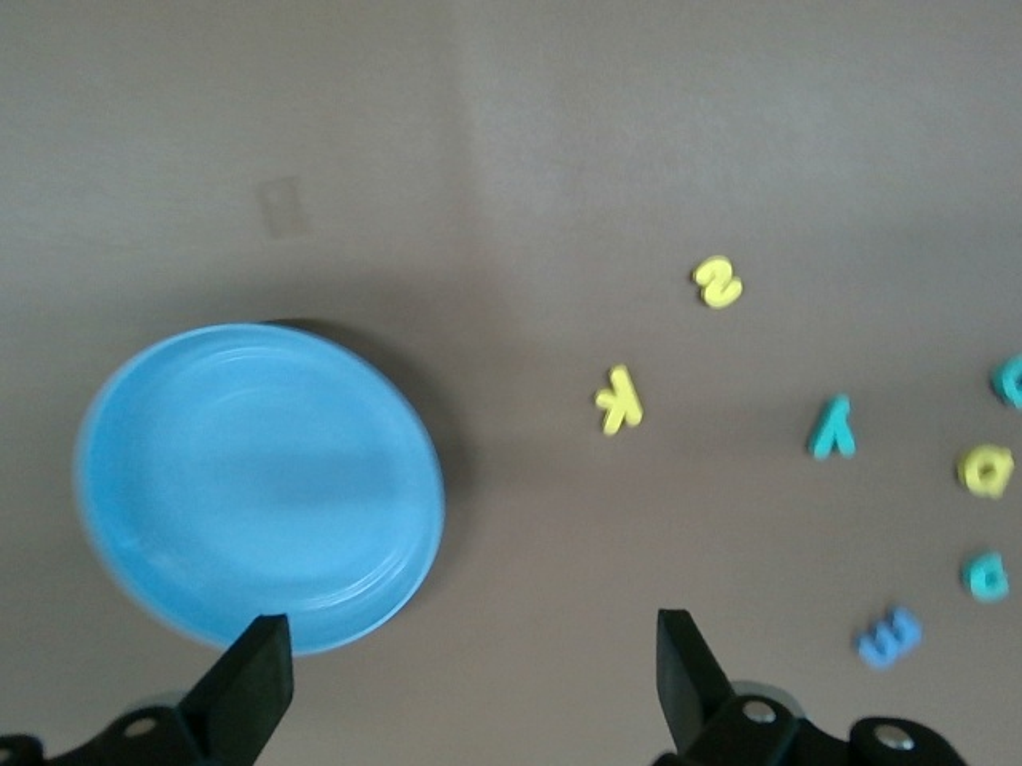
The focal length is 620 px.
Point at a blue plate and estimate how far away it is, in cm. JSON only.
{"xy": [257, 471], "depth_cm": 35.6}
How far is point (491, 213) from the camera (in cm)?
32.3
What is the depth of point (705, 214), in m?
0.324
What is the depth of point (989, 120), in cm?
31.2
